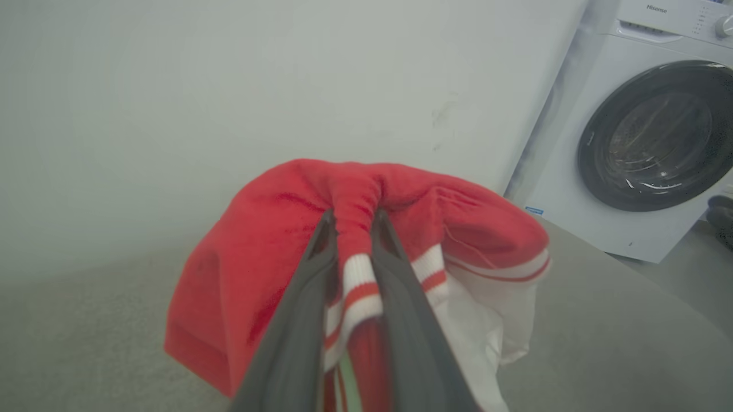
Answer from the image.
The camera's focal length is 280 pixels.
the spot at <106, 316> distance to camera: 0.247 m
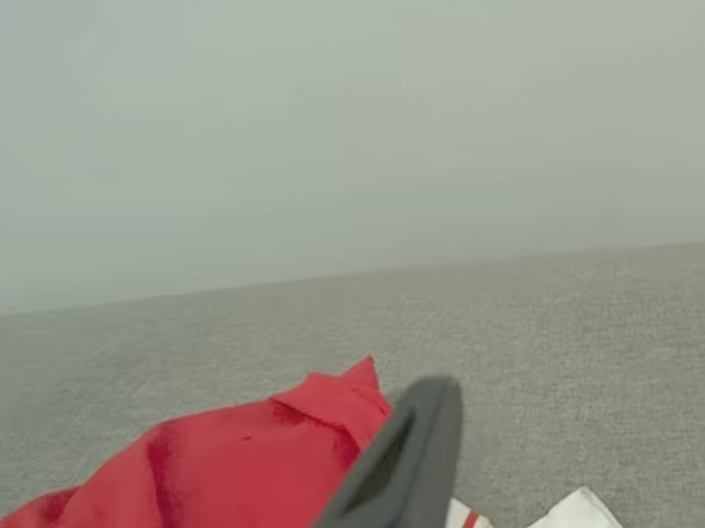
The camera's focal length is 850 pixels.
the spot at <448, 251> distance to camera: 0.755 m
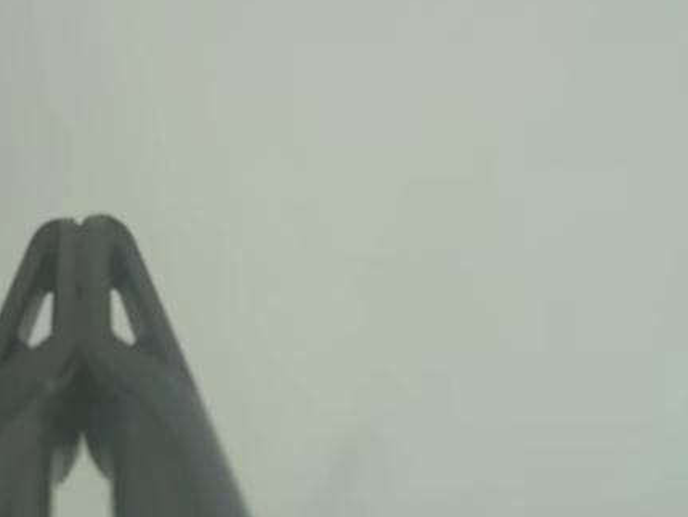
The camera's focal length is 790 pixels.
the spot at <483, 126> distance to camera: 0.745 m
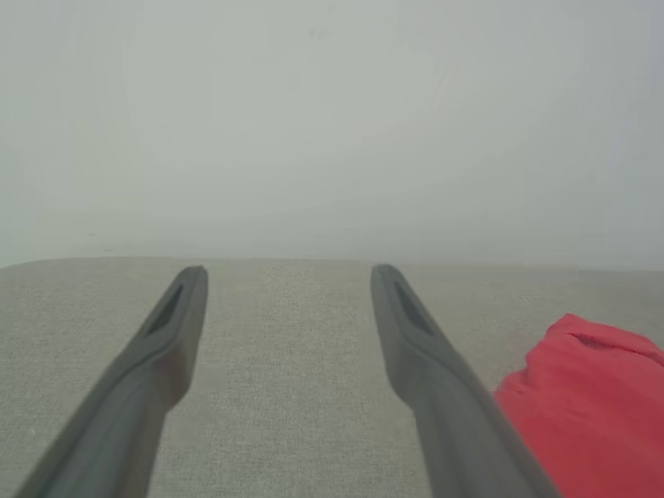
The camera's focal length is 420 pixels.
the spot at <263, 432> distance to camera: 0.273 m
